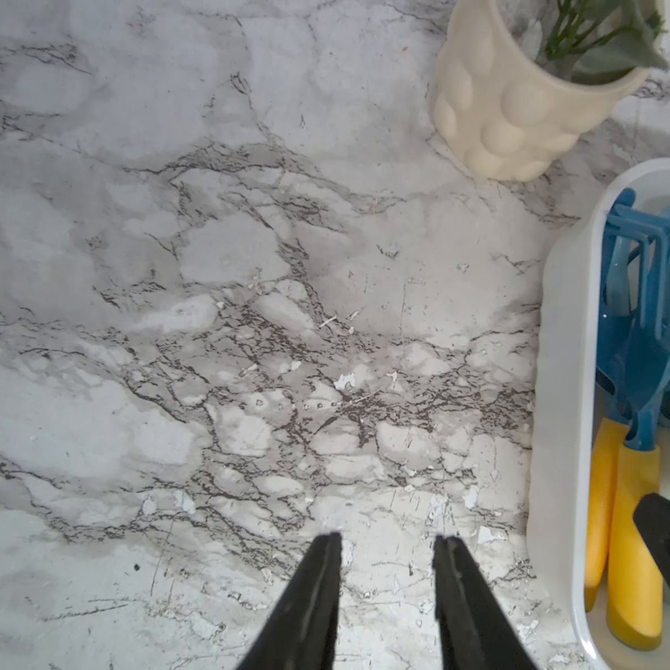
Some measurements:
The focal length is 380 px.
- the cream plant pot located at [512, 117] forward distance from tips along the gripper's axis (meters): 0.15
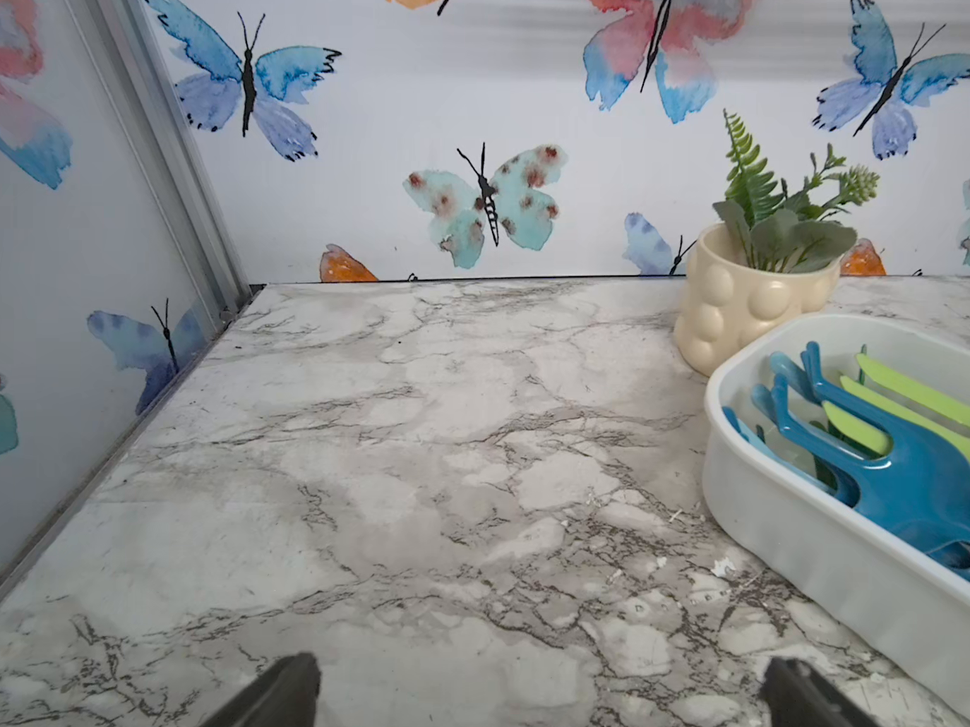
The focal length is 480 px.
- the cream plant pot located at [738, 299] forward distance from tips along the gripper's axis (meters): 0.24
